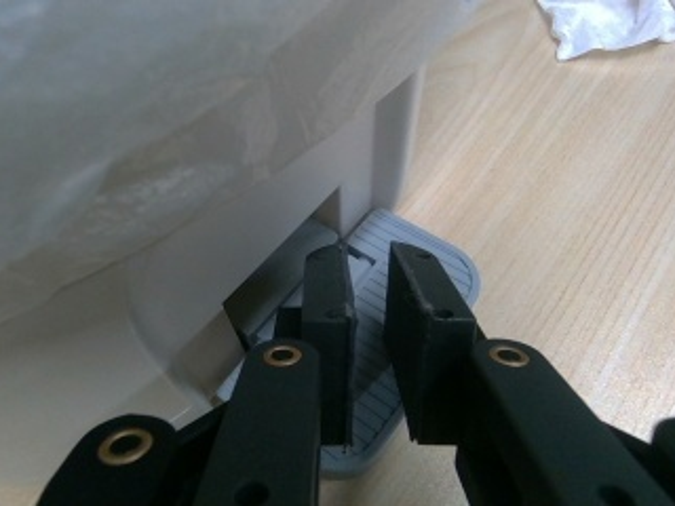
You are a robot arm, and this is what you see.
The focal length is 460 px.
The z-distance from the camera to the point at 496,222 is 5.6 inches.
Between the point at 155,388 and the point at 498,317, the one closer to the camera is the point at 155,388.
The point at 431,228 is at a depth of 5.6 inches.
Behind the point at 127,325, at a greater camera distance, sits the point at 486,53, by 5.5 inches.
